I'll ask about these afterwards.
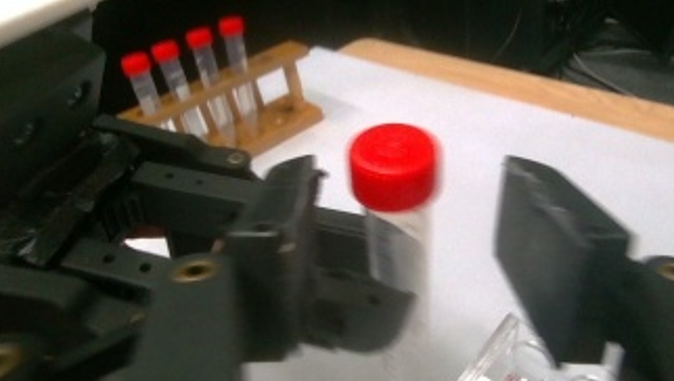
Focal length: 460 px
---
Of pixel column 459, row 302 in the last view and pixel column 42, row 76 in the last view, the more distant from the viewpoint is pixel column 459, row 302 in the last view.
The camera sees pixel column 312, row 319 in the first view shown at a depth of 12.0 cm.
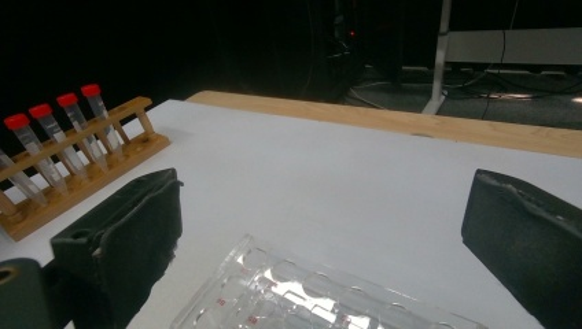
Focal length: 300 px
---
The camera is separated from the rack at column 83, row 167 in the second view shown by 43.2 cm.
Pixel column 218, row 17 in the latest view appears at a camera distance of 158.4 cm.
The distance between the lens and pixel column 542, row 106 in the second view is 146.4 cm.
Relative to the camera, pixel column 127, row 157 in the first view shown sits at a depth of 15.0 cm.
